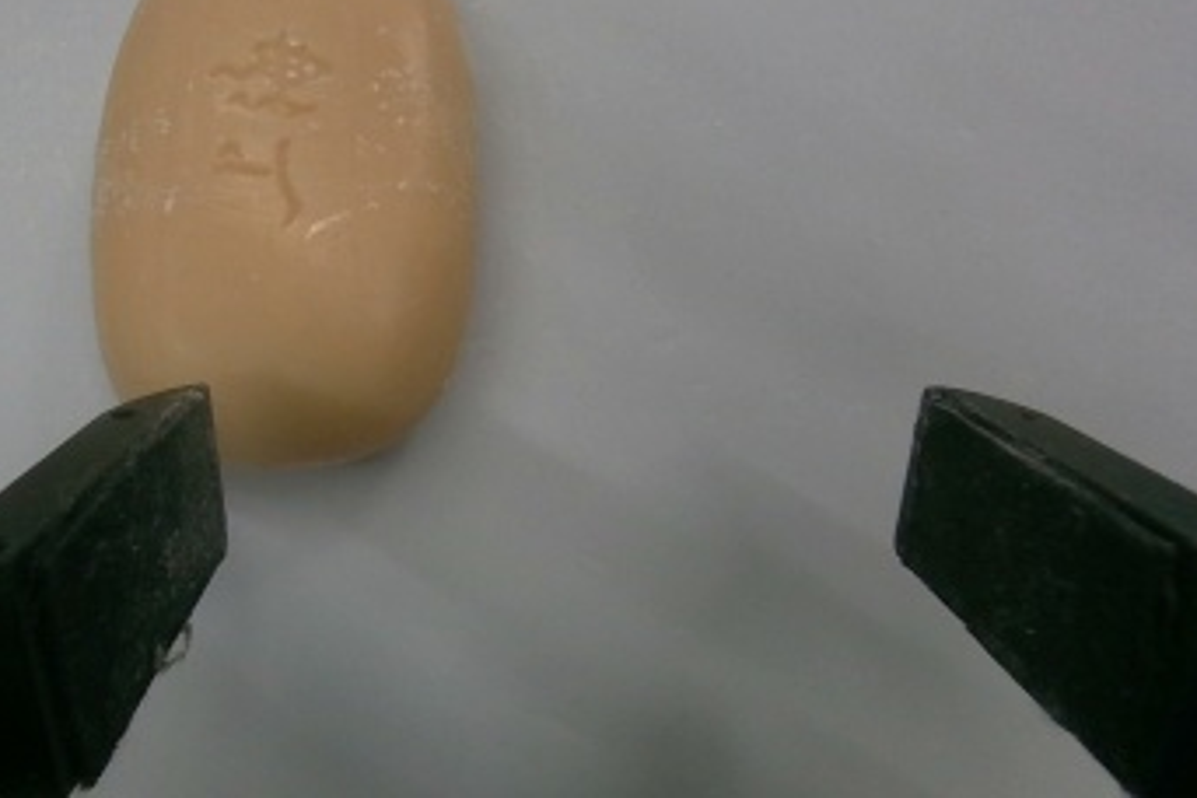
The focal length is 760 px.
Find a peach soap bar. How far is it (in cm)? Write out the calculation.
Position in the image: (285, 180)
Edges: (96, 211), (470, 211)
Apparent span = 470 - 96 = 374 px
Real span ≈ 5.3 cm
Depth = focal length × real span / apparent span = 760 × 5.3 / 374 = 10.8 cm
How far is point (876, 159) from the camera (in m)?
0.13
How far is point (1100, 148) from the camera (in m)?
0.13
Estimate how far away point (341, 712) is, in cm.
11.3
